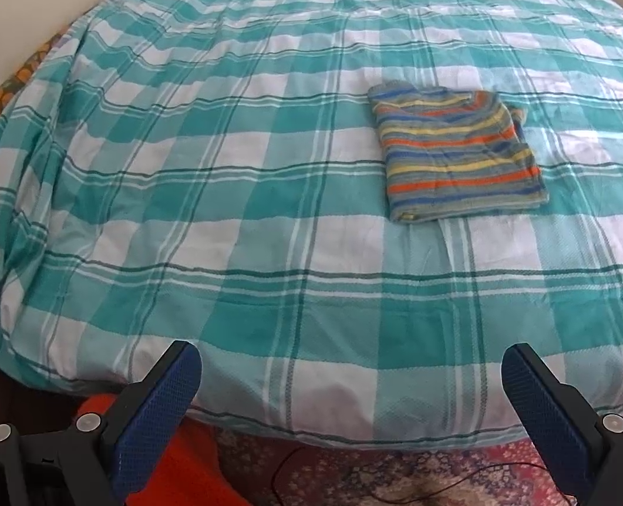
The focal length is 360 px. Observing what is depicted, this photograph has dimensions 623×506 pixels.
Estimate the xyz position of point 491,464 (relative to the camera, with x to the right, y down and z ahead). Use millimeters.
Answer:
(358, 445, 591)

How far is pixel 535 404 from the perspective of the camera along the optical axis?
0.082 meters

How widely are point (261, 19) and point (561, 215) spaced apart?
84.7 centimetres

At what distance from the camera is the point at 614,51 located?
0.516 metres

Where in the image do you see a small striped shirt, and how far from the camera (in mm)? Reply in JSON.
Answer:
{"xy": [455, 155], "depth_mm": 418}

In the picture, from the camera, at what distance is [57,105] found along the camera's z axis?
0.539m

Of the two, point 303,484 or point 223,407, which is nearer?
point 223,407

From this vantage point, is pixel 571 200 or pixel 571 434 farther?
pixel 571 200

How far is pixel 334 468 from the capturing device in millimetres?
659

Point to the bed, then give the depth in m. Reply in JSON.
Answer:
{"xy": [248, 216], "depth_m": 0.445}

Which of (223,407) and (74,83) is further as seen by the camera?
(74,83)

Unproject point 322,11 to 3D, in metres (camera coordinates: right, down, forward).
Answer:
(0.012, -0.618, 0.783)

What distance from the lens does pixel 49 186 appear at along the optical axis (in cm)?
49.5

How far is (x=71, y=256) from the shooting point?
464 mm

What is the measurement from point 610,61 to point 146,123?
0.972 metres

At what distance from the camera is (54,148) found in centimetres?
52.1

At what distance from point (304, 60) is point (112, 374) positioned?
624 mm

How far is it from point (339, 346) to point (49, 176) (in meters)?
0.557

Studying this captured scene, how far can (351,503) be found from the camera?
0.612 m
